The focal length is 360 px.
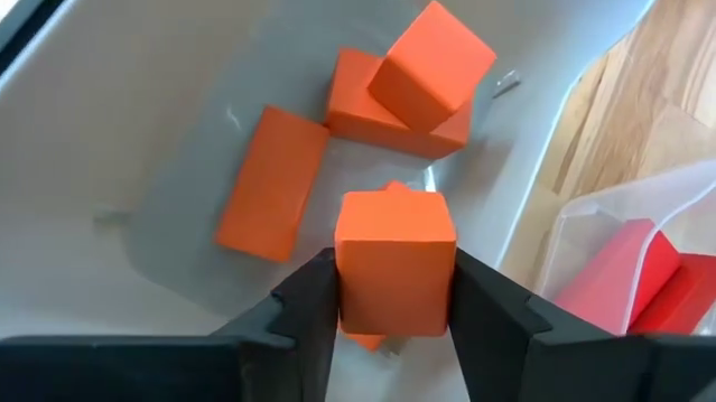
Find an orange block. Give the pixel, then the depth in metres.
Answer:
[394, 272], 0.088 metres

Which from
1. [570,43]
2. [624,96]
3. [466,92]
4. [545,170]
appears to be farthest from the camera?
[624,96]

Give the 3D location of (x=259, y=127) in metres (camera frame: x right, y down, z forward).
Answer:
(-0.041, -0.031, 0.152)

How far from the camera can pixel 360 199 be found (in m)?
0.104

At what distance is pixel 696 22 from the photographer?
0.247 metres

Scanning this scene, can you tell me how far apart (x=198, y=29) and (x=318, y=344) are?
14.5 centimetres

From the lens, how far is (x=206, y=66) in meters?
0.159

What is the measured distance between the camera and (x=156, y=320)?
0.490ft

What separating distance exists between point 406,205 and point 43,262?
14.6cm

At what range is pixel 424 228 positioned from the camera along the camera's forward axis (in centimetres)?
8.9

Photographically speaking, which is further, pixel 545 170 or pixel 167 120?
pixel 545 170

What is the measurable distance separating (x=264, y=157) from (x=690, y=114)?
0.273 meters

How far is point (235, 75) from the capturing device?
0.166 meters

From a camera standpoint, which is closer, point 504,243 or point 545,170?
point 504,243

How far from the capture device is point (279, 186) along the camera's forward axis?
151mm

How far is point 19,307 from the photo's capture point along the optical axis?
0.456ft

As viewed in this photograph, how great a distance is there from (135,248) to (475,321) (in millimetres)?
137

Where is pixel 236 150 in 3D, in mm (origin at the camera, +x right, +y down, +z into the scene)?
(-54, -22, 162)
